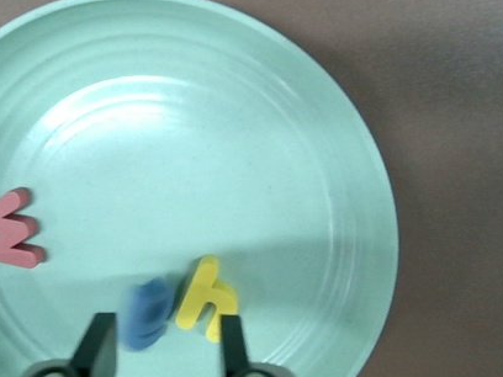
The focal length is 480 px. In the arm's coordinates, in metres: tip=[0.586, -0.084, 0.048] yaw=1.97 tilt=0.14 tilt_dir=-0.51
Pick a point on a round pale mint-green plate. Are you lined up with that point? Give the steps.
Round pale mint-green plate: at (171, 133)
Spot straight below the gripper: (182, 303)
Gap right in the picture: about -0.003 m
Gap up in the picture: about 0.073 m
Picture right, in the arm's axes = (cos(yaw), sin(yaw)) = (cos(1.97), sin(1.97)) = (-0.389, 0.921)
Picture up, in the arm's axes = (-sin(yaw), cos(yaw)) = (-0.921, -0.389)
Move = gap right * picture right + gap up * picture up = -0.003 * (-0.389, 0.921) + 0.073 * (-0.921, -0.389) = (-0.066, -0.031) m
Goal = tip + move = (0.586, -0.084) + (-0.066, -0.031) = (0.520, -0.115) m
Length of the move = sqrt((-0.066)^2 + (-0.031)^2) = 0.073 m
Lined up (within 0.02 m)? 0.073 >= 0.02, so no
